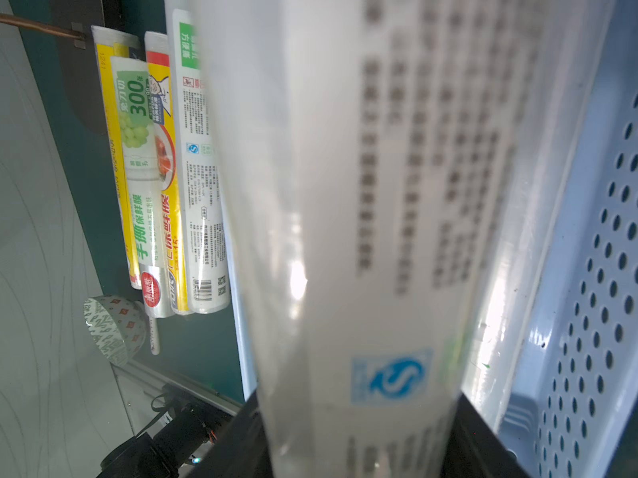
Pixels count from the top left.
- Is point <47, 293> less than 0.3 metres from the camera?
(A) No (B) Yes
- (A)
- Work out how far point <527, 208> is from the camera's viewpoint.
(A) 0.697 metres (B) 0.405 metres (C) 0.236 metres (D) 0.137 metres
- (D)
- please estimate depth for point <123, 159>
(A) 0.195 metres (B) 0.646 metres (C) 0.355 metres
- (C)
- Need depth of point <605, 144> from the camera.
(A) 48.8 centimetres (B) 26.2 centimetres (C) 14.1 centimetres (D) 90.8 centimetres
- (C)
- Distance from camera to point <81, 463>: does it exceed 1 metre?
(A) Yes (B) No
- (B)
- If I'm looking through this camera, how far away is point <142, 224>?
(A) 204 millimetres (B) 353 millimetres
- (B)
